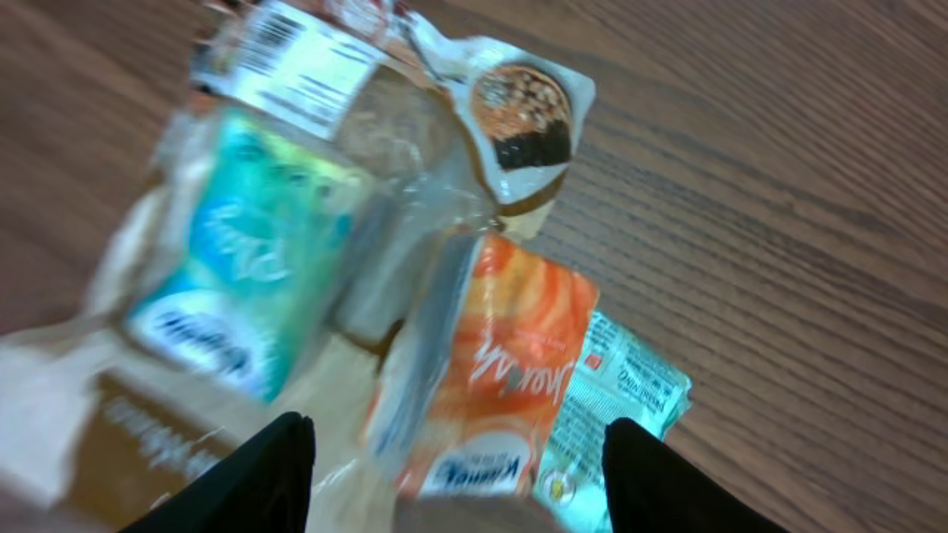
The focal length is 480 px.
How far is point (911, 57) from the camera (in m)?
0.219
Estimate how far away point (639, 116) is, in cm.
20.8
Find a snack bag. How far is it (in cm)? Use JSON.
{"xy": [489, 342], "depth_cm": 13.3}
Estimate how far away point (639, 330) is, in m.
0.206
